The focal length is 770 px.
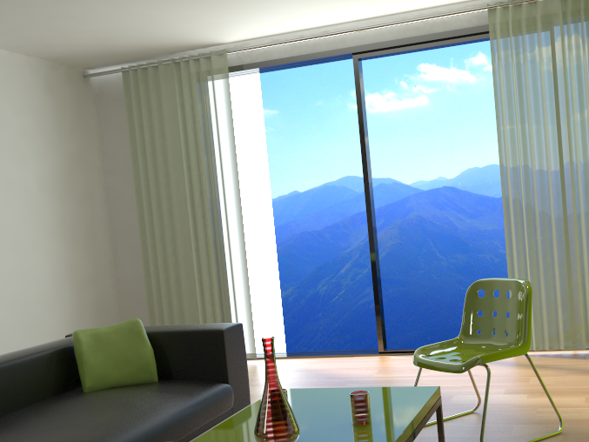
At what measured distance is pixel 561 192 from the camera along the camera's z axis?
18.1 ft

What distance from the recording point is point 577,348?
5.50m

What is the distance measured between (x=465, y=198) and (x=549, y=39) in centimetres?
662

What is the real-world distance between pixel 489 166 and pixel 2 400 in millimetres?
9482

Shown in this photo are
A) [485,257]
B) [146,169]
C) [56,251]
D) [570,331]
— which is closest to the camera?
[570,331]

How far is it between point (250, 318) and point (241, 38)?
2.28 m

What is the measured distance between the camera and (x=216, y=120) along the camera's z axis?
6.53 meters

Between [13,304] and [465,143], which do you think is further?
[465,143]

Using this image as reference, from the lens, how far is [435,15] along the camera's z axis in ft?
19.0

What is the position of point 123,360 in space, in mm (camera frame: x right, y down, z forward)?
(-889, 731, 4055)

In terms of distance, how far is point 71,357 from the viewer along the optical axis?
13.5 feet

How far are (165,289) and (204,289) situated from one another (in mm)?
387

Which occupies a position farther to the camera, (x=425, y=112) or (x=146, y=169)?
(x=425, y=112)

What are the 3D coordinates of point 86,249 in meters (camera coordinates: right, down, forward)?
(-1.78, 0.25, 6.73)

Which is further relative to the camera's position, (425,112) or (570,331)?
(425,112)

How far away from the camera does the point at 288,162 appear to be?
1235cm

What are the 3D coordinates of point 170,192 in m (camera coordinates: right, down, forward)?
(-1.06, -0.24, 6.72)

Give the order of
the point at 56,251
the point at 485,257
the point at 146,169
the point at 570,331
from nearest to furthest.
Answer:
the point at 570,331 < the point at 56,251 < the point at 146,169 < the point at 485,257

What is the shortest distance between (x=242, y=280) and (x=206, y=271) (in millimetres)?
340

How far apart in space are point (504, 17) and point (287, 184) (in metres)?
6.97

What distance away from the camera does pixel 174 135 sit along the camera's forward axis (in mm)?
6662

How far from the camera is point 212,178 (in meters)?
6.52

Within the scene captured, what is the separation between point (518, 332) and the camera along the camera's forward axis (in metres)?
3.76
